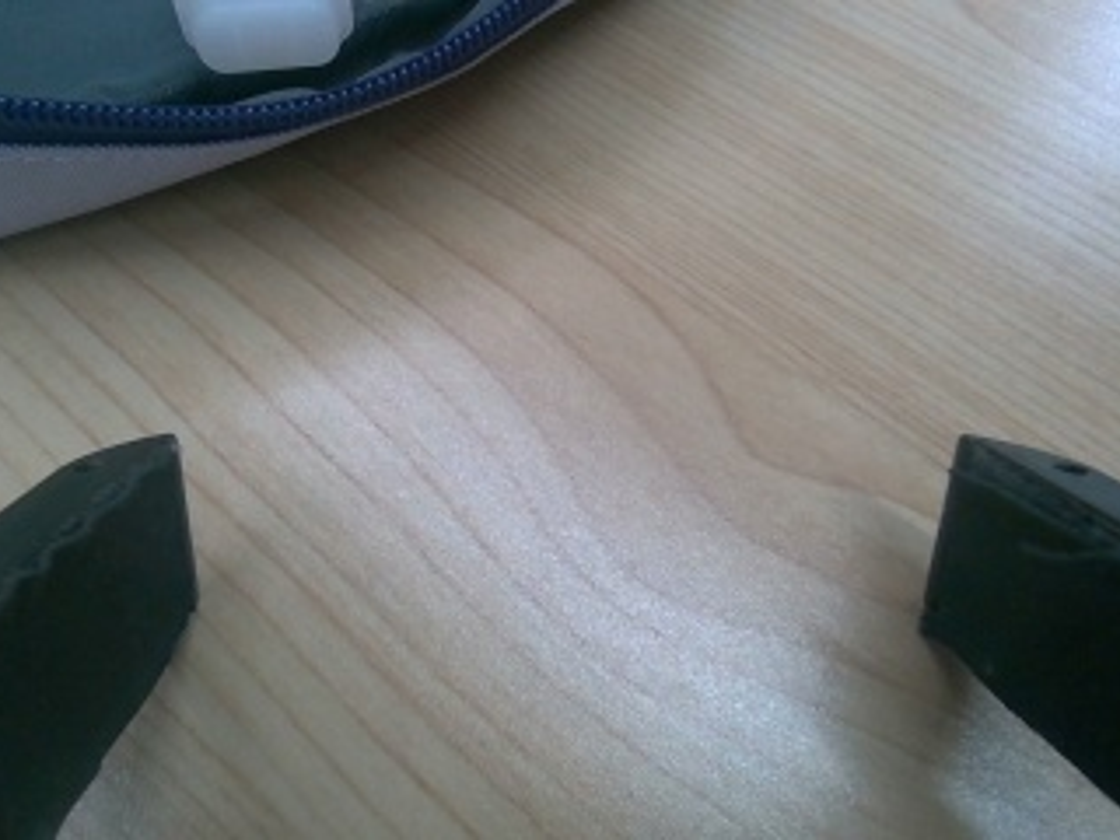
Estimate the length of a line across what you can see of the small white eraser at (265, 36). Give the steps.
Actual size ≈ 2.2 cm
Edges: (187, 36), (344, 36)
Size in the image = 344 - 187 = 157 px
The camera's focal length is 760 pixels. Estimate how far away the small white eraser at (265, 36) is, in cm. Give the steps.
Depth = focal length * actual size / size in the image = 760 * 2.2 / 157 = 10.6 cm
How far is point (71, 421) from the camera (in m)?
0.107
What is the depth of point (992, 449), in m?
0.076
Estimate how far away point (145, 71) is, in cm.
12.6
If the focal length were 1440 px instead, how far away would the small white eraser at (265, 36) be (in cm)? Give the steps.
Depth = focal length * actual size / size in the image = 1440 * 2.2 / 157 = 20.2 cm
